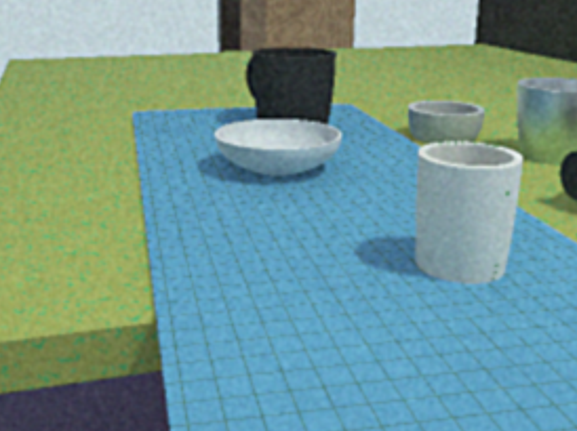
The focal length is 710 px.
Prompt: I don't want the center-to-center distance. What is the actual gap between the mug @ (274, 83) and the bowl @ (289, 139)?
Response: About 5.9 centimetres

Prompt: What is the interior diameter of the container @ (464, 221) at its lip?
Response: About 4.0 centimetres

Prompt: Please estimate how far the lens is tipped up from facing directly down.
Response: About 70°

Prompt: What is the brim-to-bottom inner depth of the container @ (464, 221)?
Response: About 5.2 centimetres

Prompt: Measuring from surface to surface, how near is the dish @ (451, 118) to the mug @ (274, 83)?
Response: About 6.5 centimetres

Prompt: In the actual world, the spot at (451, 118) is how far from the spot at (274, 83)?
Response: About 14.5 centimetres

